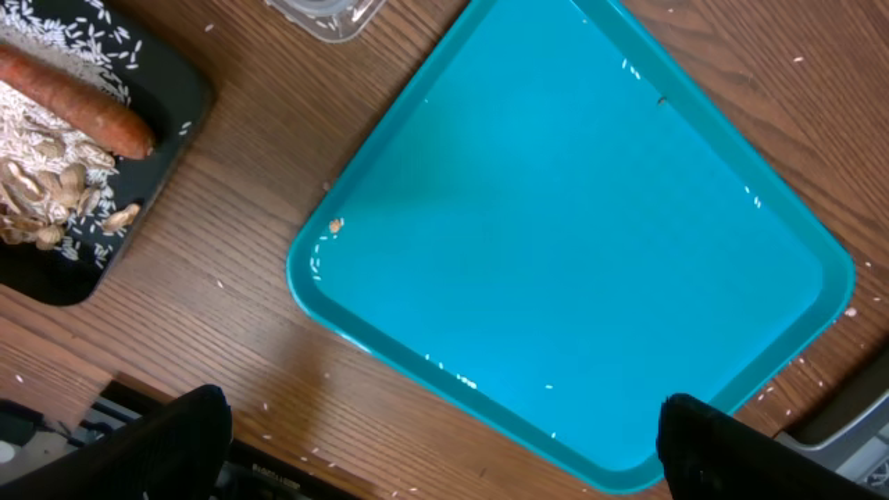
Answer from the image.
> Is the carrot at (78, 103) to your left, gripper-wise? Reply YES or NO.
YES
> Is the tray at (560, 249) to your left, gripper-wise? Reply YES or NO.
NO
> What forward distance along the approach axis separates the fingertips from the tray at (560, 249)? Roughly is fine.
10 in
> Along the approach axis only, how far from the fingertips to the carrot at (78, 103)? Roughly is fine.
8 in
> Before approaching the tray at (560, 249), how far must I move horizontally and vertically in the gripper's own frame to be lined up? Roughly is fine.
right 4 in / down 3 in
